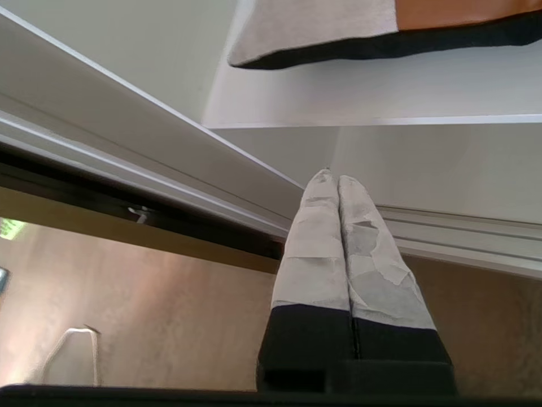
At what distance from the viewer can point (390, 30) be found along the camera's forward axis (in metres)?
0.354

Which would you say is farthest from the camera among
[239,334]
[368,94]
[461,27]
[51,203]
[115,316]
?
[115,316]

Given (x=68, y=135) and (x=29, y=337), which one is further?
(x=29, y=337)

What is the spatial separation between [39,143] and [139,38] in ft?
0.661

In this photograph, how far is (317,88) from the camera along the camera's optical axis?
1.664 feet

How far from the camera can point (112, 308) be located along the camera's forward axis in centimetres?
173.4

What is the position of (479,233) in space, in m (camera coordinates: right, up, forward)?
(0.434, -0.063, 0.717)

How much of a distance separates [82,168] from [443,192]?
70.5 cm

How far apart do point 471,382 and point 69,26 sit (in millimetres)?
966

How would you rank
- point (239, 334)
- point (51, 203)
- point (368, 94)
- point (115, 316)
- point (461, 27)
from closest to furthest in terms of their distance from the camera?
point (461, 27) < point (368, 94) < point (51, 203) < point (239, 334) < point (115, 316)

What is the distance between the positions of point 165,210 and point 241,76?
333 millimetres

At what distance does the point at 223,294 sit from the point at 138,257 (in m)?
0.603

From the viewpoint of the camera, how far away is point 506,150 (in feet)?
2.347

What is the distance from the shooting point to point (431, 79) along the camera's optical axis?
1.311 feet

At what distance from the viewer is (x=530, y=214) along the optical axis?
0.665 meters

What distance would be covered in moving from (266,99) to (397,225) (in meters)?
0.457

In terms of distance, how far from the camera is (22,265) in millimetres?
2560

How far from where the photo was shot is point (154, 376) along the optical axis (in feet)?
4.641

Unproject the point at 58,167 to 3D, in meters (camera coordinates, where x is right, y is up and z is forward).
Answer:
(-0.333, 0.056, 0.595)

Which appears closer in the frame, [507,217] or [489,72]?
[489,72]

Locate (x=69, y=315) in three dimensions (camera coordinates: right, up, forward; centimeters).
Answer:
(-104.5, -58.5, 196.1)

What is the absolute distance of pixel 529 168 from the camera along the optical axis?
2.240 ft

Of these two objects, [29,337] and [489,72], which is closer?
[489,72]
